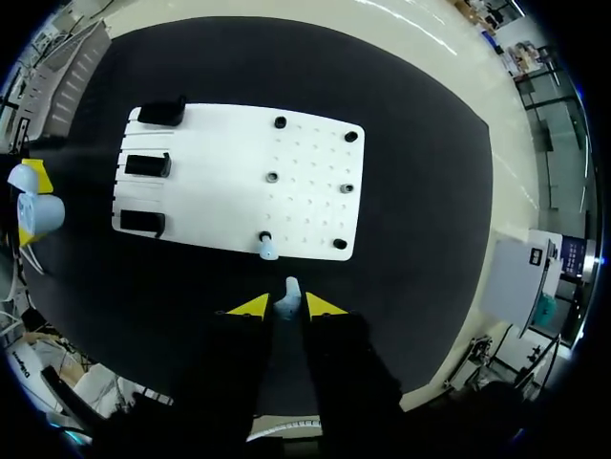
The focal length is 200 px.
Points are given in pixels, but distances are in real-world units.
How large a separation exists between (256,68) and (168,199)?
0.186 meters

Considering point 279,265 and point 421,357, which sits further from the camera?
point 421,357

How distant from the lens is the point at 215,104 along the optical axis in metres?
0.184

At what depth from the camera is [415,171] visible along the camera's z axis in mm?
234

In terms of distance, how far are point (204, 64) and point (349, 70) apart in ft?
0.629

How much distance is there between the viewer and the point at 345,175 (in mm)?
214

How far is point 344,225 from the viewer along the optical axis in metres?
0.219

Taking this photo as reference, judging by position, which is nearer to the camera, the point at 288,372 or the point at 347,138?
the point at 347,138

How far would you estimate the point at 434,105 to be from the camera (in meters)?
0.235

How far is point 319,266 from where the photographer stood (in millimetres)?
222

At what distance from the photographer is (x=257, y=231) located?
0.672 ft

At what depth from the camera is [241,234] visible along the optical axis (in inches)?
7.97

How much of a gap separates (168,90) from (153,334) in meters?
0.322

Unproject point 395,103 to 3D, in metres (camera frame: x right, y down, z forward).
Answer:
(0.143, -0.169, 0.222)

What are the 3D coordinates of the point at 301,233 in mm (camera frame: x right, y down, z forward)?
(7, 11, 212)

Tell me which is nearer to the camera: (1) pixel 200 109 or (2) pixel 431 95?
(1) pixel 200 109

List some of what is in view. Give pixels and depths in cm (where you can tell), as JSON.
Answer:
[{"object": "small pale earbud", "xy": [289, 289]}, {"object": "pegboard", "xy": [220, 181], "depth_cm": 19.4}]

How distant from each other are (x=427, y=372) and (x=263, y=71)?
0.632 m
